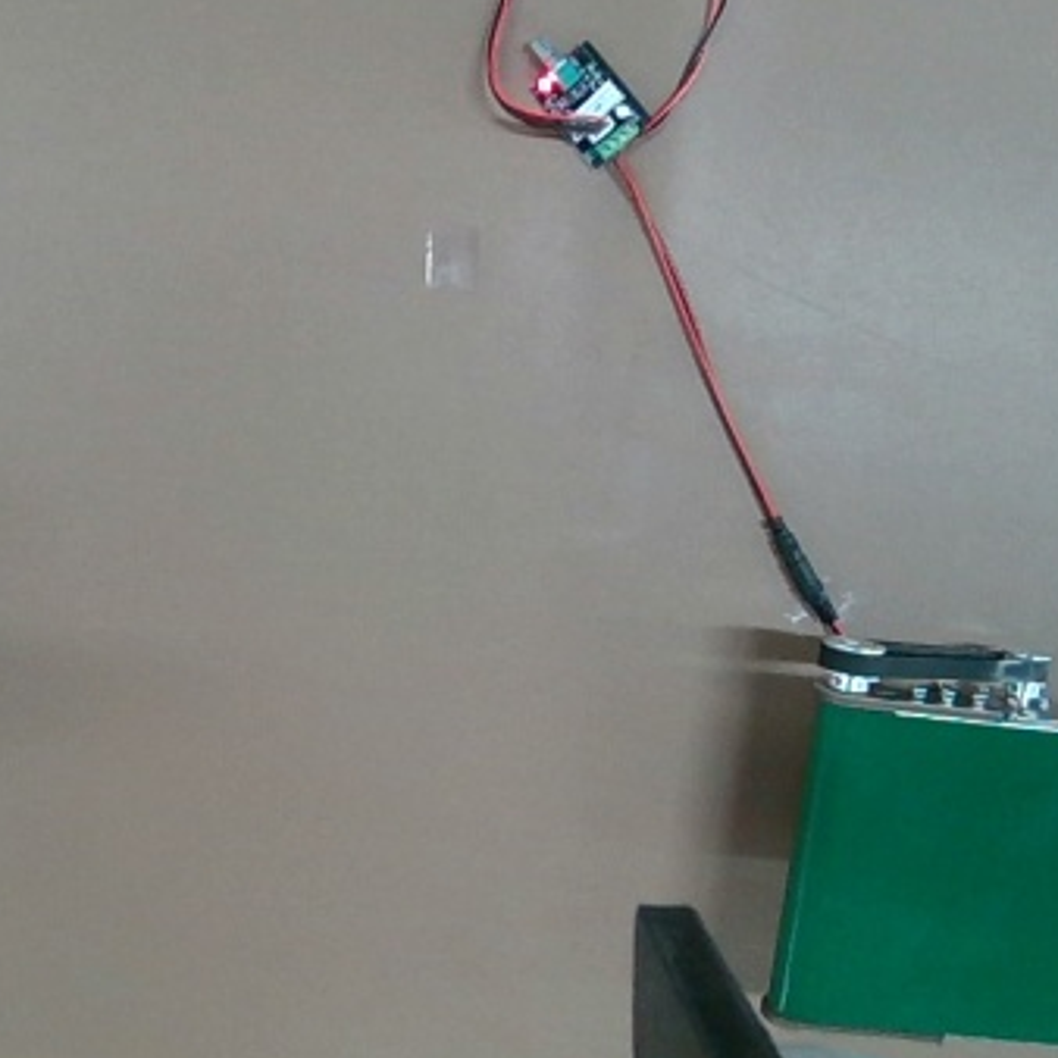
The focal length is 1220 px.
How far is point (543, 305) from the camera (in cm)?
58.2
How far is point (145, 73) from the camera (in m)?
0.562
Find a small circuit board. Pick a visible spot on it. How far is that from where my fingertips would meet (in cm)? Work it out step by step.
Where the fingertips would meet: at (284, 938), depth ≈ 16.4 cm
Small circuit board: at (577, 82), depth ≈ 56.3 cm
Ahead = object depth − fingertip depth = 56.3 − 16.4 = 39.9 cm
Right of the fingertips ≈ 11.1 cm
Down from the fingertips ≈ -24.7 cm
Total distance = √(ahead² + right² + down²) = √(39.9² + 11.1² + (-24.7)²) = 48.2 cm
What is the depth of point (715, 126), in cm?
57.6
